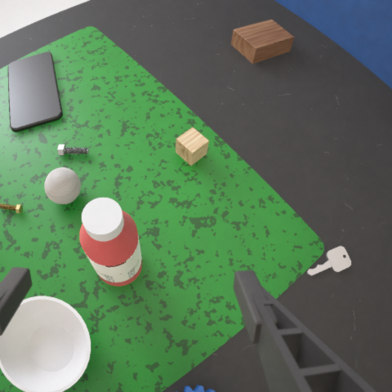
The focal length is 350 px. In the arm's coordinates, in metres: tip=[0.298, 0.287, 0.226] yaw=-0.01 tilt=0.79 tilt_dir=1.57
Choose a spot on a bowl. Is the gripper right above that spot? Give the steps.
Bowl: pixel (44, 346)
Where the gripper would land if lowered straight down: (150, 343)
Gap right in the picture: about -0.102 m
Gap up in the picture: about -0.009 m
Picture right, in the arm's axes = (cos(yaw), sin(yaw)) = (cos(-0.01), sin(-0.01)) = (1.000, -0.010)
Picture up, in the arm's axes = (-sin(yaw), cos(yaw)) = (0.010, 1.000)
Move = gap right * picture right + gap up * picture up = -0.102 * (1.000, -0.010) + (-0.009) * (0.010, 1.000) = (-0.102, -0.008) m
Goal = tip + move = (0.298, 0.287) + (-0.102, -0.008) = (0.196, 0.279) m
Length of the move = sqrt((-0.102)^2 + (-0.008)^2) = 0.102 m
Lined up (within 0.02 m)? 0.102 >= 0.02, so no
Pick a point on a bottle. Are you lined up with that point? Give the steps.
Bottle: pixel (110, 242)
Where the gripper would land if lowered straight down: (150, 343)
Gap right in the picture: about -0.028 m
Gap up in the picture: about 0.066 m
Picture right, in the arm's axes = (cos(yaw), sin(yaw)) = (cos(-0.01), sin(-0.01)) = (1.000, -0.010)
Picture up, in the arm's axes = (-sin(yaw), cos(yaw)) = (0.010, 1.000)
Move = gap right * picture right + gap up * picture up = -0.028 * (1.000, -0.010) + 0.066 * (0.010, 1.000) = (-0.027, 0.066) m
Goal = tip + move = (0.298, 0.287) + (-0.027, 0.066) = (0.271, 0.353) m
Length of the move = sqrt((-0.027)^2 + 0.066^2) = 0.071 m
Lined up (within 0.02 m)? 0.071 >= 0.02, so no
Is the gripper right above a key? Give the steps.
Key: pixel (333, 261)
Where the gripper would land if lowered straight down: (150, 343)
Gap right in the picture: about 0.195 m
Gap up in the picture: about 0.077 m
Picture right, in the arm's axes = (cos(yaw), sin(yaw)) = (cos(-0.01), sin(-0.01)) = (1.000, -0.010)
Picture up, in the arm's axes = (-sin(yaw), cos(yaw)) = (0.010, 1.000)
Move = gap right * picture right + gap up * picture up = 0.195 * (1.000, -0.010) + 0.077 * (0.010, 1.000) = (0.196, 0.075) m
Goal = tip + move = (0.298, 0.287) + (0.196, 0.075) = (0.494, 0.362) m
Length of the move = sqrt(0.196^2 + 0.075^2) = 0.210 m
Lined up (within 0.02 m)? 0.210 >= 0.02, so no
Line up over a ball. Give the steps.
Ball: pixel (62, 185)
Where the gripper would land if lowered straight down: (150, 343)
Gap right in the picture: about -0.092 m
Gap up in the picture: about 0.149 m
Picture right, in the arm's axes = (cos(yaw), sin(yaw)) = (cos(-0.01), sin(-0.01)) = (1.000, -0.010)
Picture up, in the arm's axes = (-sin(yaw), cos(yaw)) = (0.010, 1.000)
Move = gap right * picture right + gap up * picture up = -0.092 * (1.000, -0.010) + 0.149 * (0.010, 1.000) = (-0.091, 0.150) m
Goal = tip + move = (0.298, 0.287) + (-0.091, 0.150) = (0.207, 0.437) m
Length of the move = sqrt((-0.091)^2 + 0.150^2) = 0.175 m
Lined up before moving (within 0.02 m)? 0.175 >= 0.02, so no
